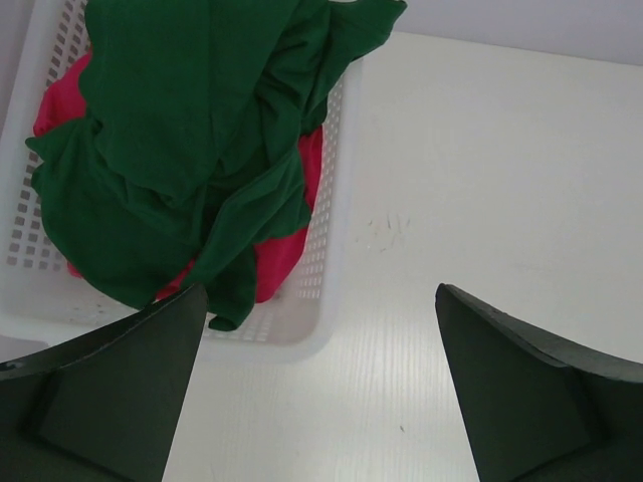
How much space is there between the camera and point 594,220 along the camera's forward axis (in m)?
0.430

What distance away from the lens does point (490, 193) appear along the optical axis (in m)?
0.428

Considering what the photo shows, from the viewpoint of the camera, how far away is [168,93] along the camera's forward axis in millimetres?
246

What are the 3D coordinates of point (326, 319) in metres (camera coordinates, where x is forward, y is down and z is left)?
(0.294, 0.054, -0.002)

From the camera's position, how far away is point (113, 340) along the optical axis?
3.56 inches

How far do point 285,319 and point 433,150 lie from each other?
0.243 m

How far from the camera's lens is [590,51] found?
0.447 m

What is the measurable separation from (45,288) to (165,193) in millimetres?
149

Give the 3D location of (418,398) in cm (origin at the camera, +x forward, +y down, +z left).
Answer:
(39.1, 15.0, -9.4)

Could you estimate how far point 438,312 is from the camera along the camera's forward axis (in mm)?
149

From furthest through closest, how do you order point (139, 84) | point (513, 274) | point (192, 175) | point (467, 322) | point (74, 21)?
point (513, 274)
point (74, 21)
point (192, 175)
point (139, 84)
point (467, 322)

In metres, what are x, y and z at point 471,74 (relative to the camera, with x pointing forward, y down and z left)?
(0.446, -0.197, -0.169)

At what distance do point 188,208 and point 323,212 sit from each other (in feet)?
0.350

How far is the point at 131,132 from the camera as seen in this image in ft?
0.811

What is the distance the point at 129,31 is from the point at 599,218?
47.7 cm

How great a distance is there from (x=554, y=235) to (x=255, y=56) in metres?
0.356

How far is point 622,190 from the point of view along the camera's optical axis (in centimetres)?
43.8

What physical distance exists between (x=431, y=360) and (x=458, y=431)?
0.073 metres

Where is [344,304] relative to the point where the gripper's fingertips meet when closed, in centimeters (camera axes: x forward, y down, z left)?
(25.1, 4.1, -2.2)

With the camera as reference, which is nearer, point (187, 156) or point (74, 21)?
point (187, 156)

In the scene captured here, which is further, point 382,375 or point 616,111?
point 616,111

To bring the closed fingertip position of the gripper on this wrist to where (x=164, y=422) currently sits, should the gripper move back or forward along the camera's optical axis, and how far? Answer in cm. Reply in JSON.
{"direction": "back", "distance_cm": 3.8}

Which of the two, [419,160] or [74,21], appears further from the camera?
[419,160]

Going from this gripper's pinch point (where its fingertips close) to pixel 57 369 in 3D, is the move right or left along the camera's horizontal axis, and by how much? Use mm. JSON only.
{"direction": "left", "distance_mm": 47}

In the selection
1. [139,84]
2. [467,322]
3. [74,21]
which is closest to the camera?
[467,322]

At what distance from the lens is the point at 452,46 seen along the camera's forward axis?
45.0 cm

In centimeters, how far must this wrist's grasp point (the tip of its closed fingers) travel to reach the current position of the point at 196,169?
16.5
